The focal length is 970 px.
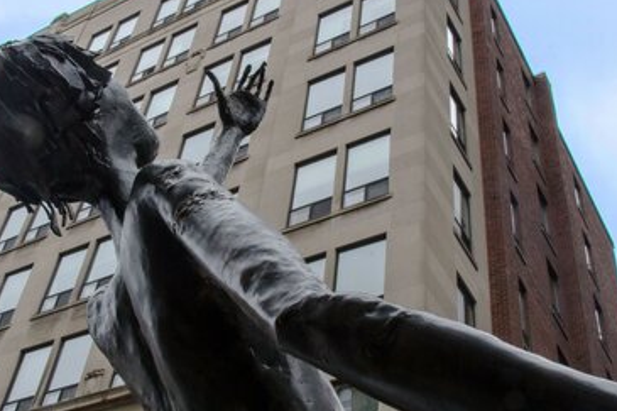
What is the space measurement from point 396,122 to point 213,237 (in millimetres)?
21079

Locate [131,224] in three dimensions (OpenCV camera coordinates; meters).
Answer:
(-0.48, 0.05, 2.59)

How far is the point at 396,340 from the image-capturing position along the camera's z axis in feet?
4.84

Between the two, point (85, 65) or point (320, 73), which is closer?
point (85, 65)

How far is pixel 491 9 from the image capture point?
33.1 m

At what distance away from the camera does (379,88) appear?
2457 cm

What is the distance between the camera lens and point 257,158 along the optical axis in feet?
82.8

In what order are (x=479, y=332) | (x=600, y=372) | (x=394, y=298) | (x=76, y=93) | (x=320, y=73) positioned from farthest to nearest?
(x=600, y=372) > (x=320, y=73) > (x=394, y=298) > (x=76, y=93) > (x=479, y=332)

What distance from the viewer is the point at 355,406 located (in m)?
17.5

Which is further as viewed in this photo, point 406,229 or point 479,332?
point 406,229

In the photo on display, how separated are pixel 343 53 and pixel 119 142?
78.1 ft

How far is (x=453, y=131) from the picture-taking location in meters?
25.2

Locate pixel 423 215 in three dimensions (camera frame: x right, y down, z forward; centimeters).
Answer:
(239, 21, 2028)

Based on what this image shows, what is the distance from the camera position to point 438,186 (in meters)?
21.9

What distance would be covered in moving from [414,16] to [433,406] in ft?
83.1

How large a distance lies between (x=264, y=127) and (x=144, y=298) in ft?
77.3

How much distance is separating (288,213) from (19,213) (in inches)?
504

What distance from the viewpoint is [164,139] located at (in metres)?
28.6

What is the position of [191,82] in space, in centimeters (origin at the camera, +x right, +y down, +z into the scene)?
(-371, -393, 3056)

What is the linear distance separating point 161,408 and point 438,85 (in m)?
22.8

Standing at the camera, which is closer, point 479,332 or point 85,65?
point 479,332

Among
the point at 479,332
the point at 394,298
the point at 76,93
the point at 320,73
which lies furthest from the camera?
the point at 320,73

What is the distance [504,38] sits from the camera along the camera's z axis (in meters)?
35.0
